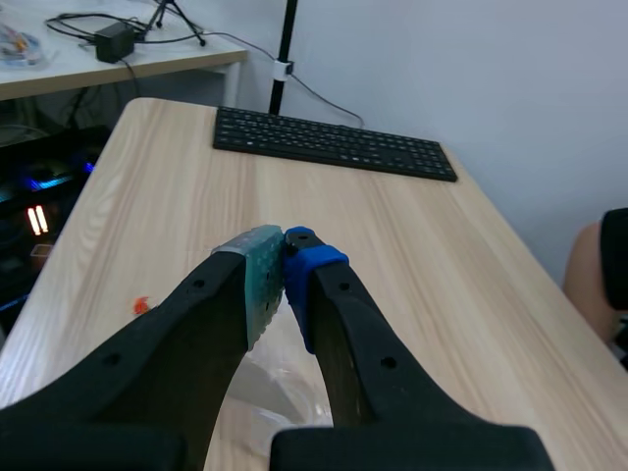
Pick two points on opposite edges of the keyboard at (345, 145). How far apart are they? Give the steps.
Physical size ≈ 40.5 cm
Opposite edges: (215, 127), (448, 160)
Size in the image = √((448 - 215)² + (160 - 127)²) = 235 px
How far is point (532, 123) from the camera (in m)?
0.663
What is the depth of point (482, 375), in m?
0.370
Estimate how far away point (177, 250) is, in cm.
40.4
